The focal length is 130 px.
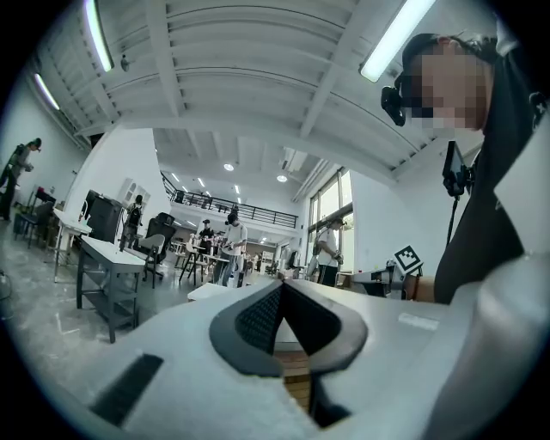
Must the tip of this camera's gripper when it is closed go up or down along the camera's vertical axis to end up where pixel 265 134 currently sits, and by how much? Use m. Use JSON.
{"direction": "up", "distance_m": 1.151}

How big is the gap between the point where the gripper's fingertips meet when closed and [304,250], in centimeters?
620.7

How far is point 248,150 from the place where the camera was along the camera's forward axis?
6085 millimetres

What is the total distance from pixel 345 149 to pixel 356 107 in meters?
0.64

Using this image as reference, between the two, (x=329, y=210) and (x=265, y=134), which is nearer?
(x=265, y=134)

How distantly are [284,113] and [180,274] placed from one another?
3700 mm

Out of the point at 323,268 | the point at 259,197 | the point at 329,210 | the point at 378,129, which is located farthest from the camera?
the point at 259,197

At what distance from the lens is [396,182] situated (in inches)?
74.67

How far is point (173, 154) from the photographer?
19.923 feet

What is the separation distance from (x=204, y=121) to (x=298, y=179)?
217.95 inches

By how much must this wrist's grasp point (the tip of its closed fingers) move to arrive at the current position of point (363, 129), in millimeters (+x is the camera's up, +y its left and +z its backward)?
(1263, -1157, -1301)

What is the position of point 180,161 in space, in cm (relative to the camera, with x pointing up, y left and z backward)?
(336.4, 602.0, -640.7)

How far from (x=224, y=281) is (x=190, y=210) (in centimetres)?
553.7

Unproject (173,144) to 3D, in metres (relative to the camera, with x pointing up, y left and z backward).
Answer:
(4.186, 6.181, -5.743)

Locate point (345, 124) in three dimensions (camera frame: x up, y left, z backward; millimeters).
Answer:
(1246, -889, -1420)

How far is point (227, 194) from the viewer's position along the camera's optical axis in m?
7.37

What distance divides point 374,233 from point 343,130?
2056mm

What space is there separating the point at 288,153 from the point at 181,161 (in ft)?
21.20

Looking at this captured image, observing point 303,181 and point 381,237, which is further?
point 303,181

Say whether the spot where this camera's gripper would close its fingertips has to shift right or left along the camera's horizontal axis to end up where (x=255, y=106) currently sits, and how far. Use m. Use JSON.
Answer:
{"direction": "left", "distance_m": 0.319}

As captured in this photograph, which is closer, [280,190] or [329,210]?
[329,210]

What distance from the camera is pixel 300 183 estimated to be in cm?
739.1

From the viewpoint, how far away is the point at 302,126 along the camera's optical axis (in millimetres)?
1488

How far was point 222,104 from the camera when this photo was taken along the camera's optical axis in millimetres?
1373

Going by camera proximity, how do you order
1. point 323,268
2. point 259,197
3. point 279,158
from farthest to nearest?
point 259,197, point 279,158, point 323,268

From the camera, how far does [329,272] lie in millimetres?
2070

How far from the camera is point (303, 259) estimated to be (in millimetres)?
5829
